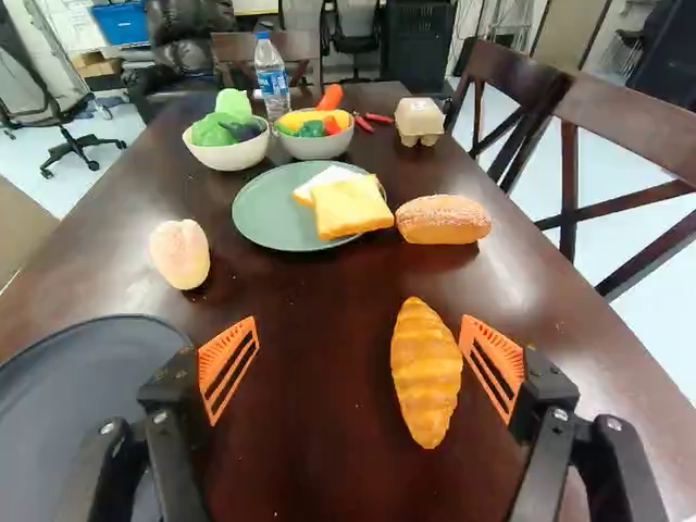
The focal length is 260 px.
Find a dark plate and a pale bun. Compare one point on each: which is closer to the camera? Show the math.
Dark plate: pixel (77, 382), depth ≈ 25.3 cm
Pale bun: pixel (178, 253), depth ≈ 31.1 cm
Depths: 25.3 < 31.1
Answer: dark plate
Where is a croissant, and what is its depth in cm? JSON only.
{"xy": [427, 369], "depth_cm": 22.2}
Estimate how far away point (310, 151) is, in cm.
51.0
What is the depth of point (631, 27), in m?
3.38
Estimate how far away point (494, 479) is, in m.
0.20
